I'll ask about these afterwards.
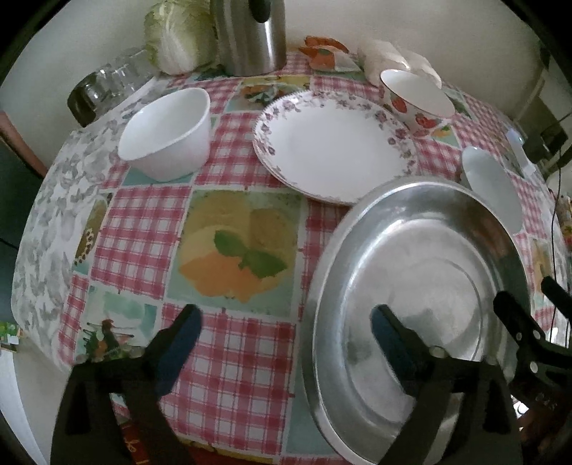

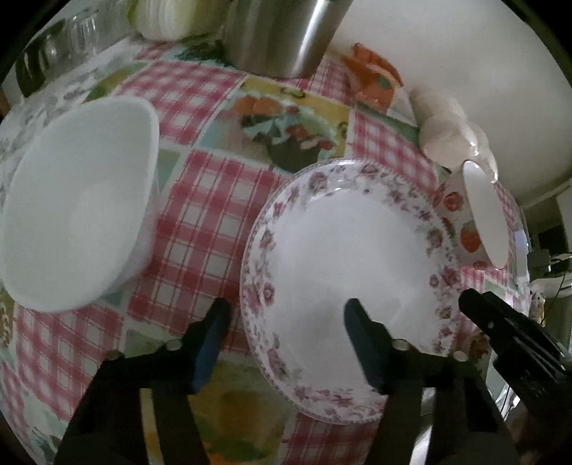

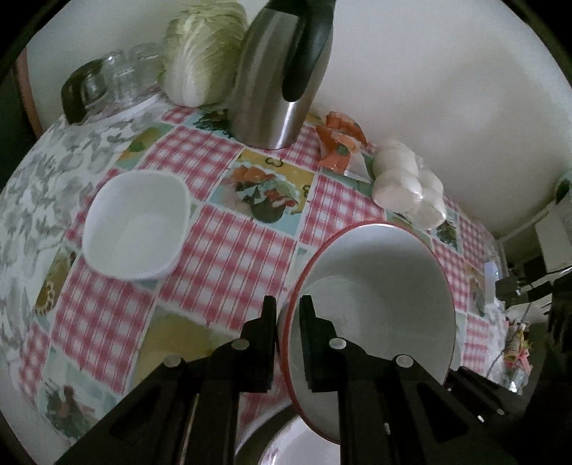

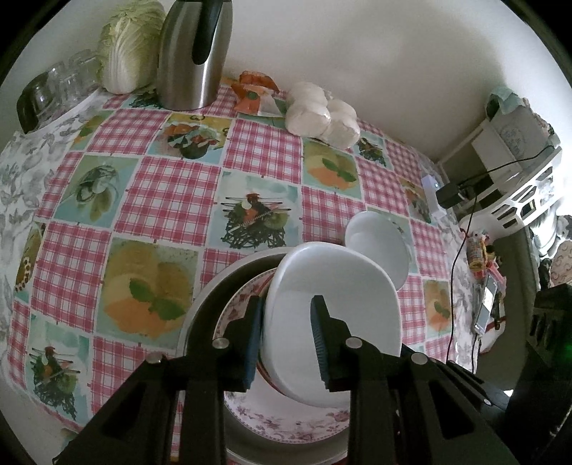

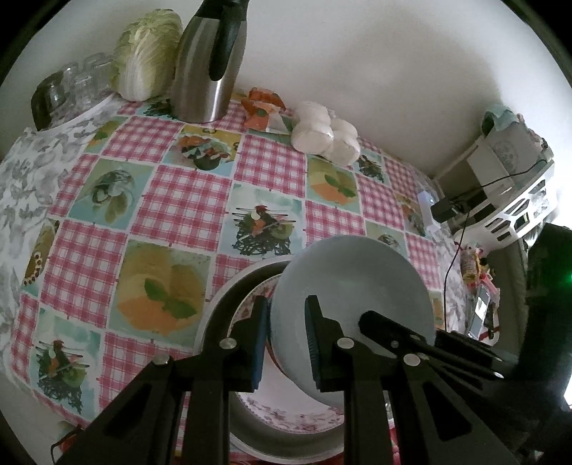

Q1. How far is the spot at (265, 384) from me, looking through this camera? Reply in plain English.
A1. Depth: 18.7 centimetres.

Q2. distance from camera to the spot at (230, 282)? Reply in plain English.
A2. 20.3 centimetres or so.

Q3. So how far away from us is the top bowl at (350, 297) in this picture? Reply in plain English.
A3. That's 16.0 centimetres.

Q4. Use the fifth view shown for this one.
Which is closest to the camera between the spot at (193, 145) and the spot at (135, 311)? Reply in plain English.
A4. The spot at (135, 311), by the look of it.

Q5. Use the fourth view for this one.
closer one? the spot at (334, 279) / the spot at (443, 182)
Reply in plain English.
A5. The spot at (334, 279) is closer to the camera.

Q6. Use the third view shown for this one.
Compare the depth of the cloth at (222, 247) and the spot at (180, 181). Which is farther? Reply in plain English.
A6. That's the cloth at (222, 247).

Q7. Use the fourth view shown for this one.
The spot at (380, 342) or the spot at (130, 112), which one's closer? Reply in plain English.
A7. Should be the spot at (380, 342).

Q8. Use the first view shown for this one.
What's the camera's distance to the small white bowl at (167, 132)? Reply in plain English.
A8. Depth: 23.2 centimetres.

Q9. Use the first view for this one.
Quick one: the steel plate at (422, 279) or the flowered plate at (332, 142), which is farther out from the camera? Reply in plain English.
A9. I'd go with the flowered plate.

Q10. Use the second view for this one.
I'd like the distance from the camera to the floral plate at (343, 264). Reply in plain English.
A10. Somewhere near 15.1 centimetres.

